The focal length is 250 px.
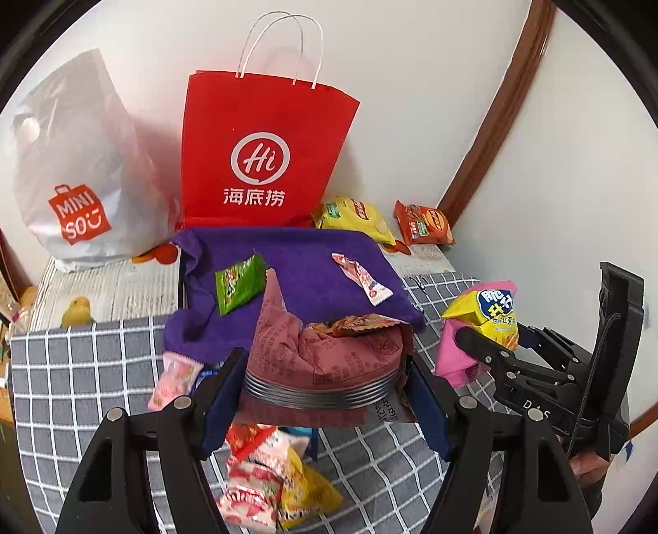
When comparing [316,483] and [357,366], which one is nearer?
[357,366]

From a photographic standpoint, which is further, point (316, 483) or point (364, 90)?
point (364, 90)

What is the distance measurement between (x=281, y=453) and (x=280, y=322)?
0.188 metres

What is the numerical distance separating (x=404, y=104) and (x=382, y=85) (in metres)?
0.070

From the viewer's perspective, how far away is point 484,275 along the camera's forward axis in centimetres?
62.3

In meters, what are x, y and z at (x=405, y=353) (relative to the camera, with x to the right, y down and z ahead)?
(0.034, 0.038, 0.103)

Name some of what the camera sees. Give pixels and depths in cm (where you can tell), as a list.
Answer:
- green packet [238,283]: 30.0 cm
- pink wrapper [362,277]: 40.8 cm
- maroon snack packet [324,350]: 9.9 cm
- red paper bag [263,156]: 32.0 cm
- white Miniso bag [77,176]
- purple cloth [296,263]: 41.1 cm

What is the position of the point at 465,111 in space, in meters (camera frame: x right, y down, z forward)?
(0.347, -0.405, 0.490)

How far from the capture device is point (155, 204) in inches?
11.87

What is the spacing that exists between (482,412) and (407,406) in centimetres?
4.2

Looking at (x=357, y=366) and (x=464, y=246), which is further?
(x=464, y=246)

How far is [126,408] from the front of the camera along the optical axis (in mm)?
173

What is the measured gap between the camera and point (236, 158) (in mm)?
310

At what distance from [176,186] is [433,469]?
0.590 meters

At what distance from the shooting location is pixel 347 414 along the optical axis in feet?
0.310

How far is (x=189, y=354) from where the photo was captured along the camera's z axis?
0.227m

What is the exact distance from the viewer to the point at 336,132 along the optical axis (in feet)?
1.052

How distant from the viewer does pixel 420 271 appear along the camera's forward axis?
20.74 inches
